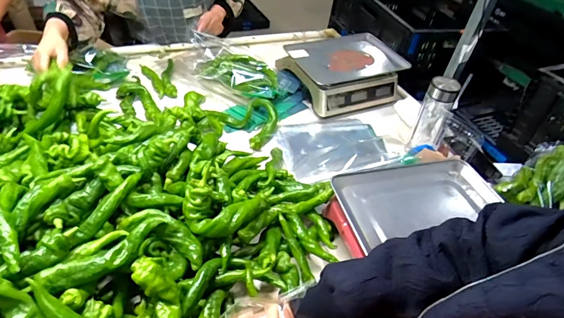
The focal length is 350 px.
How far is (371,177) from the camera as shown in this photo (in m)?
0.693

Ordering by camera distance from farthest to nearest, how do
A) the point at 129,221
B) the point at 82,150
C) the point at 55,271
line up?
the point at 82,150, the point at 129,221, the point at 55,271

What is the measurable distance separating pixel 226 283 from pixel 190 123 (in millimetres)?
447

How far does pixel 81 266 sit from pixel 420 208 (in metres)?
0.570

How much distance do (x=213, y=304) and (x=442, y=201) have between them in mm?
460

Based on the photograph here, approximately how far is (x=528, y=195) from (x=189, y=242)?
0.663 metres

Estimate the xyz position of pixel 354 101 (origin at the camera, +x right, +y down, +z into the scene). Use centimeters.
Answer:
(21.1, -16.5, 102.3)

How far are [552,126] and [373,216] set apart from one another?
19.91 inches

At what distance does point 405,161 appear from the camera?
2.637 feet

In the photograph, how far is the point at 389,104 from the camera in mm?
1078

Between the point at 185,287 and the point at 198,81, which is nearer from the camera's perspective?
the point at 185,287

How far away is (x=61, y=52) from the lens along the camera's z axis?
0.815 meters

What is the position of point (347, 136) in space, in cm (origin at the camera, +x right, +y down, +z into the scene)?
(18.2, -6.2, 98.6)

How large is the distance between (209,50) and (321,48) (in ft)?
1.181

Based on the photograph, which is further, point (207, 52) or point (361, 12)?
point (361, 12)

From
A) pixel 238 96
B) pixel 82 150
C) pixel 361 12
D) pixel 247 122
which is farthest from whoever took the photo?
pixel 361 12

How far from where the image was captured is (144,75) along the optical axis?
108.6cm

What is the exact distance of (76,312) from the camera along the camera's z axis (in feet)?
1.571

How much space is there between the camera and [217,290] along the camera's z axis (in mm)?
568

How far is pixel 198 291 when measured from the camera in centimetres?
53.3

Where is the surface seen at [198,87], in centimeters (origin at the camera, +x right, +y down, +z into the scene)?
(-24.6, -21.0, 104.2)

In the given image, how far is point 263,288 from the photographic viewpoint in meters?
0.631

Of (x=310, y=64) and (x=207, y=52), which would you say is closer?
(x=310, y=64)
